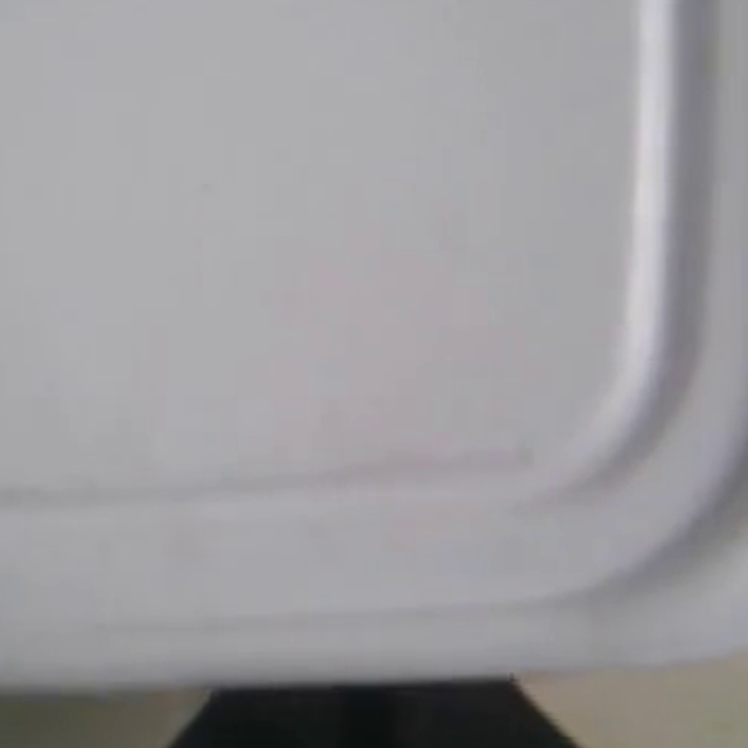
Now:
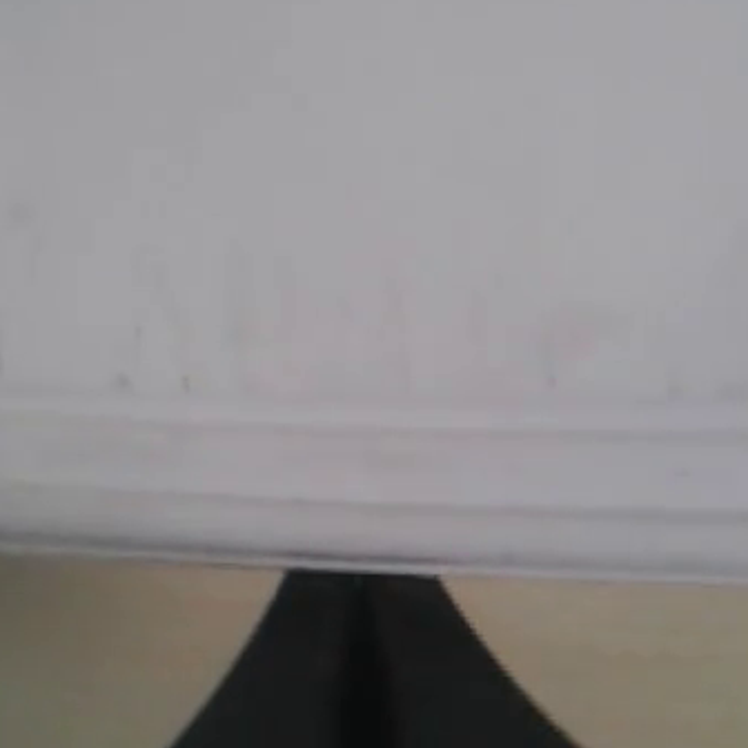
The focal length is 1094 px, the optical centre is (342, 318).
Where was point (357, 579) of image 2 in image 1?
on the gripper
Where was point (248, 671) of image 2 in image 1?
on the gripper
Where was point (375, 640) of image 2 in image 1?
on the gripper
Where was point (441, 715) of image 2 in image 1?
on the gripper
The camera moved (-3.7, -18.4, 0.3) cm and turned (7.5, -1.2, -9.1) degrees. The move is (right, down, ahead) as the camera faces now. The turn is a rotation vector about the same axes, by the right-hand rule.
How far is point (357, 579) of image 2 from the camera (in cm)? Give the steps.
Match in image 1: it moves with the camera, so can't triangulate
Depth by eye ≈ 10.4 cm
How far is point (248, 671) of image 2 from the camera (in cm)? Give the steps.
Match in image 1: it moves with the camera, so can't triangulate
Depth by eye ≈ 8.9 cm
